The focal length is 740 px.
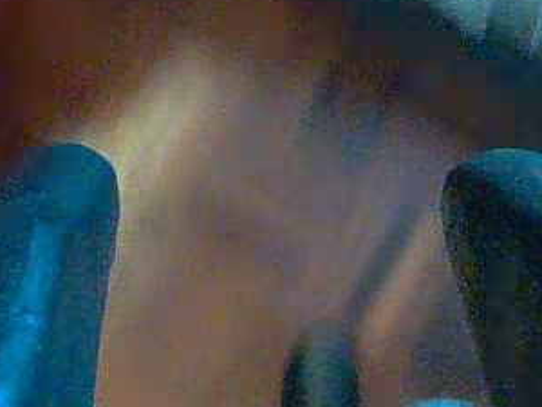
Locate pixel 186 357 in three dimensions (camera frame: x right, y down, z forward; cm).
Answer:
(-7.4, 13.3, 65.2)

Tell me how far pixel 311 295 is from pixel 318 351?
48mm

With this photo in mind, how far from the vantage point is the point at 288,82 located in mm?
667

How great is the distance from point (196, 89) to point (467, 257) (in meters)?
0.583

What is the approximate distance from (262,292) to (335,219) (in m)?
0.090

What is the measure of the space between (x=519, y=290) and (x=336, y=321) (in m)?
0.582

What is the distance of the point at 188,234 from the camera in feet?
2.155

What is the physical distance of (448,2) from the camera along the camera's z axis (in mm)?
516

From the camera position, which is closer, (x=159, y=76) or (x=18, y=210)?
(x=18, y=210)

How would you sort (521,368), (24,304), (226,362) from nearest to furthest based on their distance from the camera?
(24,304) → (521,368) → (226,362)

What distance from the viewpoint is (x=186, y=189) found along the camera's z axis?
65.9 centimetres

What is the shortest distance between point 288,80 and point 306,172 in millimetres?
85

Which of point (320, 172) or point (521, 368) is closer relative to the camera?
point (521, 368)

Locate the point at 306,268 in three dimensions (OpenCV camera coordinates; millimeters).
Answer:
(30, 57, 660)

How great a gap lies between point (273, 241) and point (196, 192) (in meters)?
0.081

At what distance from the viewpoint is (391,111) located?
0.670 meters

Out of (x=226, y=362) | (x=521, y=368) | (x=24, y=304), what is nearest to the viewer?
(x=24, y=304)

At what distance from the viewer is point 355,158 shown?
666 millimetres

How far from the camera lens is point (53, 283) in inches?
2.66

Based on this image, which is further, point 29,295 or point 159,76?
point 159,76

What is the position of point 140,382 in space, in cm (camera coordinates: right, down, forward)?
(-11.4, 15.5, 64.9)

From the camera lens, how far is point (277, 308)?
0.657 metres

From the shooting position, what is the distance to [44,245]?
0.071 metres
